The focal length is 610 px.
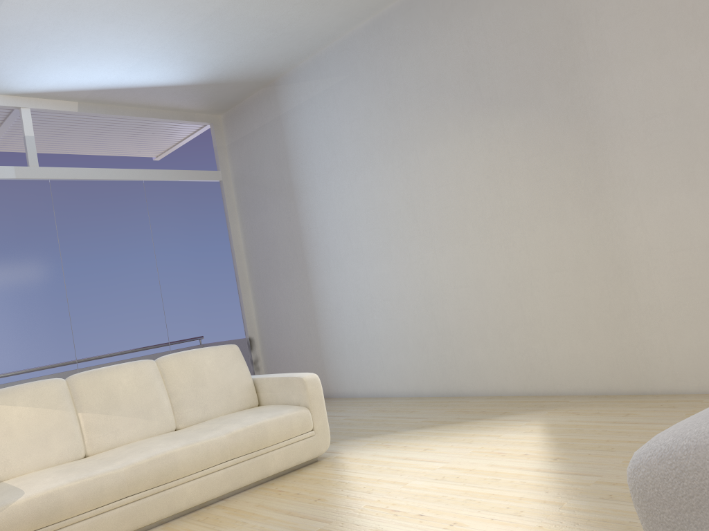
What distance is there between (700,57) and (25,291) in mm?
5907

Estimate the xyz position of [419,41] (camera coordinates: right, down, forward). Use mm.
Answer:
(574, -1963, 5382)

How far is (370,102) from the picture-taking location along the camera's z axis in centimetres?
587

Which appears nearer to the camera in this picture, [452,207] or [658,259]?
[658,259]

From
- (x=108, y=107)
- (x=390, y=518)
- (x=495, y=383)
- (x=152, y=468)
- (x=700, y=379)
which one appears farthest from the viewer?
(x=108, y=107)

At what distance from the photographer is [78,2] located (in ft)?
15.2

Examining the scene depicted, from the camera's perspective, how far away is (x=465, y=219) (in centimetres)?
520

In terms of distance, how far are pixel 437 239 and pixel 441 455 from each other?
2.27 m

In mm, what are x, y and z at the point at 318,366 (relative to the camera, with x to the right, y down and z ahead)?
(-401, 1120, 6779)

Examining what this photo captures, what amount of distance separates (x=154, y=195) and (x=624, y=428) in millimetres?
5425

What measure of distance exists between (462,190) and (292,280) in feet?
8.29

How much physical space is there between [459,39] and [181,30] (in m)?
2.40

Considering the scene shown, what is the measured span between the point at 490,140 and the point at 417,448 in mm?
2516

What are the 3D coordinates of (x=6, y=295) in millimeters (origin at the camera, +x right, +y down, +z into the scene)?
(-3273, 283, 5776)

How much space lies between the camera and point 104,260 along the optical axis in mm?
6463

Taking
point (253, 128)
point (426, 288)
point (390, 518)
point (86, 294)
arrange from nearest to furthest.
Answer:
point (390, 518) → point (426, 288) → point (86, 294) → point (253, 128)

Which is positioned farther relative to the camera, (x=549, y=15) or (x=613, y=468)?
(x=549, y=15)

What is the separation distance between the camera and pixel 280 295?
7.16 metres

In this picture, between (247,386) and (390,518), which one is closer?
(390,518)

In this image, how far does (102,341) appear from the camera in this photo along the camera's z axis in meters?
6.31

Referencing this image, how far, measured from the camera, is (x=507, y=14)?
187 inches

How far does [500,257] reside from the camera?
197 inches

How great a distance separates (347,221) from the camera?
623cm
